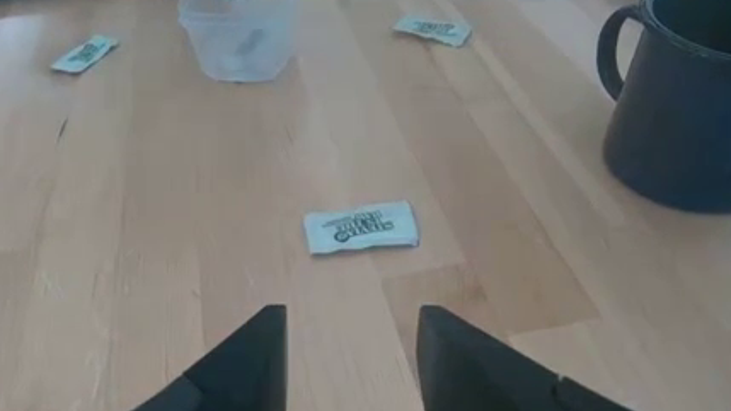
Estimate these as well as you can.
**To grab the black mug, do I steer left or right?**
Right.

**distance from camera to the black mug? Use cm. Round it. Spell it out.**
Twenty-five centimetres.

**Is the black mug higher or lower than the gripper's aim point in the wrist camera, and by what distance? Use cm. Round it. Spell it out.**
Up three centimetres.

